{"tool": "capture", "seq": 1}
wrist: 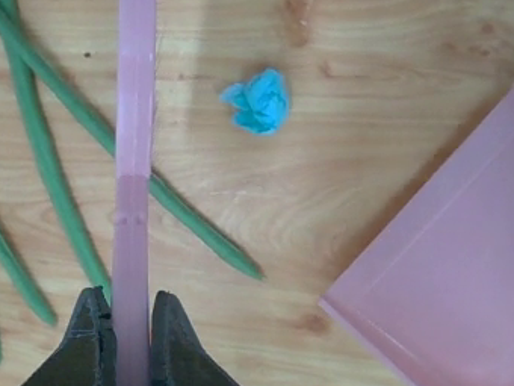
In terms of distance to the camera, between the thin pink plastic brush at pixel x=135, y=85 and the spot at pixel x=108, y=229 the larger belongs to the spot at pixel x=108, y=229.
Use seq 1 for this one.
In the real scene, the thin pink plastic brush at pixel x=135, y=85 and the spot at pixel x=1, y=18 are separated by 27.5 centimeters, point to point.
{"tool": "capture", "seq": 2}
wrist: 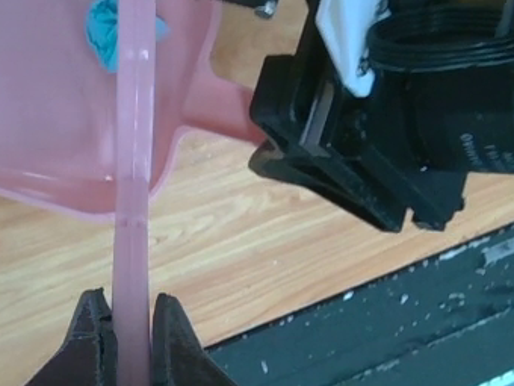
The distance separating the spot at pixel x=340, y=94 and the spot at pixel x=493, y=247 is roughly 32.2 centimeters.
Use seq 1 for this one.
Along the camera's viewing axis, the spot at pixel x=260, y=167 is 36.9 centimeters out.
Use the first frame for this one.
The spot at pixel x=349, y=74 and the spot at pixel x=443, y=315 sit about 13.4 centimeters from each other.
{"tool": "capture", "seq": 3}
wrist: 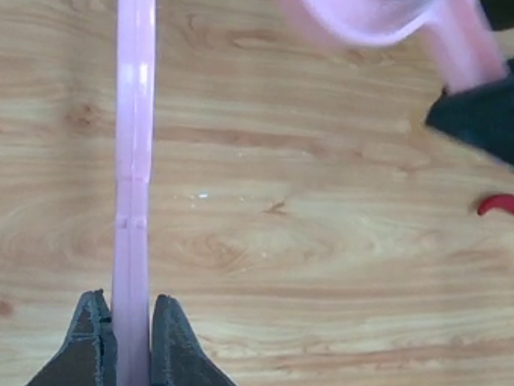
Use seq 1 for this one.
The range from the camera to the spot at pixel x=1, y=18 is 34.5 centimeters.
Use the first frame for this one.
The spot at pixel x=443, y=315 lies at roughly 35.9 centimeters from the camera.
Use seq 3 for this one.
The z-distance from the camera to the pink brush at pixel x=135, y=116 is 16.7 centimeters.
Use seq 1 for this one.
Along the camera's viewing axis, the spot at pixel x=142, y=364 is 9.7 centimeters out.
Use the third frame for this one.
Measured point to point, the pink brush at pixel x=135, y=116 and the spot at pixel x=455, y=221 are 60.7 centimeters apart.
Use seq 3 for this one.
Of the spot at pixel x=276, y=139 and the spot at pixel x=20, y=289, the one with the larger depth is the spot at pixel x=276, y=139.
